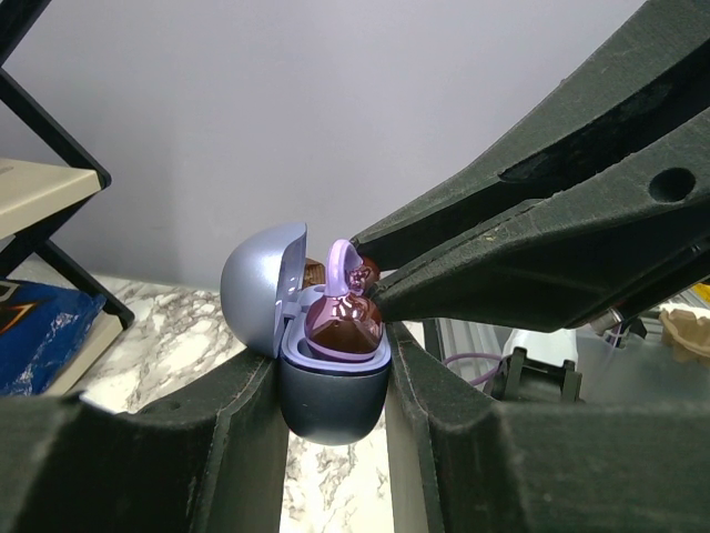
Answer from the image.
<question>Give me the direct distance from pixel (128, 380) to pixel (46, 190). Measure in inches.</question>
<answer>9.4 inches</answer>
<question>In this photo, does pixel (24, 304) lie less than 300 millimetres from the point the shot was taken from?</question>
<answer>no</answer>
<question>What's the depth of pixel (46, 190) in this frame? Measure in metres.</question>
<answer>0.422 metres</answer>
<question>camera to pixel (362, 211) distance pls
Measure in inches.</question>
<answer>27.1 inches</answer>
